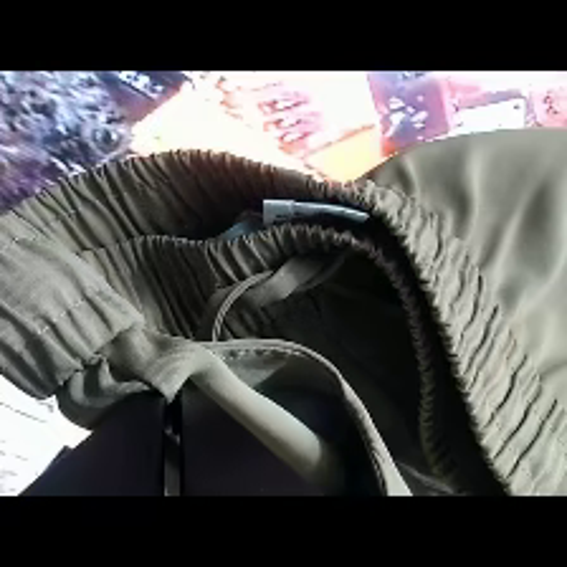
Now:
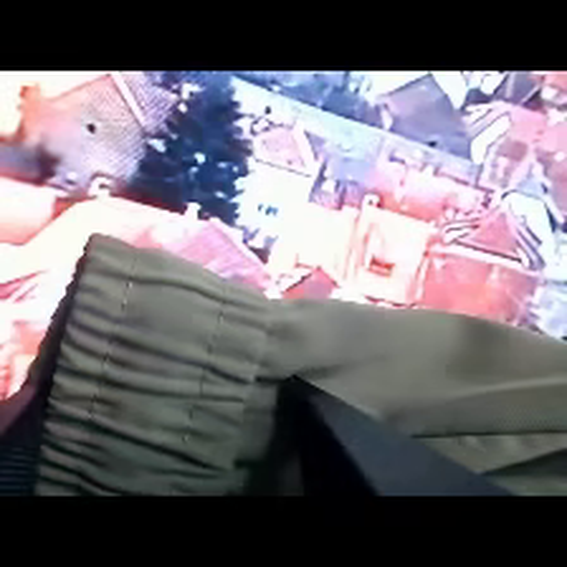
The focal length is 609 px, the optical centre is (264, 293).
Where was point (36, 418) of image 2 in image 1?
on the gripper
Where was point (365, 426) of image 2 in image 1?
on the gripper
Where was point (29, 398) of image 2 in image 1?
on the gripper
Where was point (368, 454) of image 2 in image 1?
on the gripper
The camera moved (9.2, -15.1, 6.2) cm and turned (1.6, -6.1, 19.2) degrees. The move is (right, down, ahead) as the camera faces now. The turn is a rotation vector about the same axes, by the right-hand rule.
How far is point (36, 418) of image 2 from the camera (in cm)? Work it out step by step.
In image 1: it moves with the camera, so can't triangulate
Estimated depth: about 14.5 cm
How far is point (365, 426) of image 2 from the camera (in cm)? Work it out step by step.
In image 1: it moves with the camera, so can't triangulate
Estimated depth: about 13.1 cm
